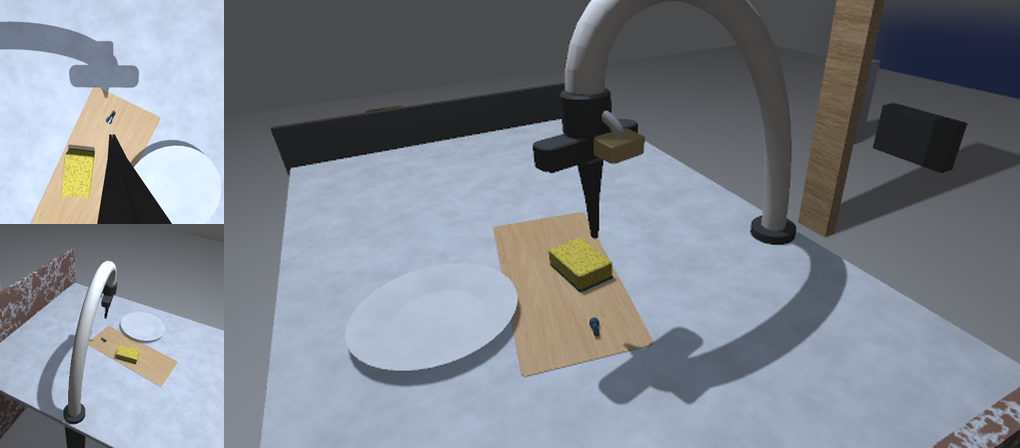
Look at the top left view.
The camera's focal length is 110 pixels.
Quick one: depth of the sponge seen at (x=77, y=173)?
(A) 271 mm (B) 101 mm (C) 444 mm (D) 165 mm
A

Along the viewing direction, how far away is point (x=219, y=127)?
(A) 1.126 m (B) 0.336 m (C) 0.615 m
B

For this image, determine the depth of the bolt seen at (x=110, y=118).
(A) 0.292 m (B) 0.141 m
A

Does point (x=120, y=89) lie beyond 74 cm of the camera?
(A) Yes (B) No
B

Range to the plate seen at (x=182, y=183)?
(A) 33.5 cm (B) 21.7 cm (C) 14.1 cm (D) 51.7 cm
A

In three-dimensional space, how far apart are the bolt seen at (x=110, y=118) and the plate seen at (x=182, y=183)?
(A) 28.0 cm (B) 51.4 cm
A

